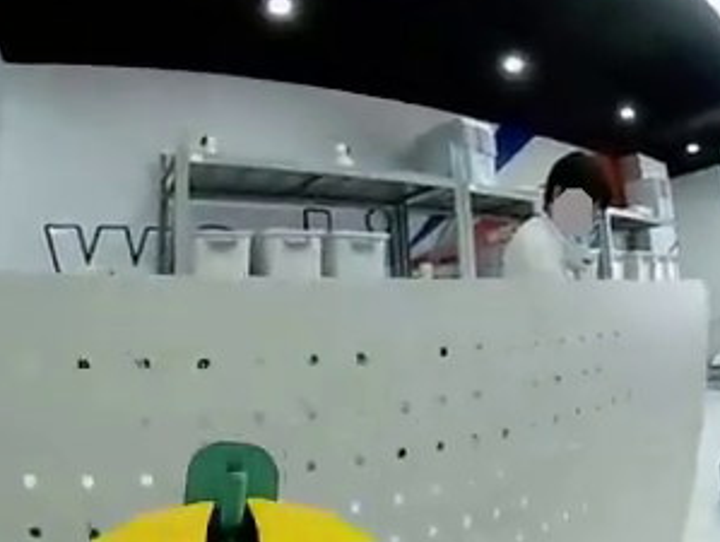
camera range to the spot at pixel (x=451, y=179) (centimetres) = 280.9
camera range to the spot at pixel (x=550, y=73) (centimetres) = 375.3
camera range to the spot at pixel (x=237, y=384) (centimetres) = 21.8
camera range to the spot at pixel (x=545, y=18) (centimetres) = 308.1
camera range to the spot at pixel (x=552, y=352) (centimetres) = 32.0
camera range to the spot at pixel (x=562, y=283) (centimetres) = 33.1
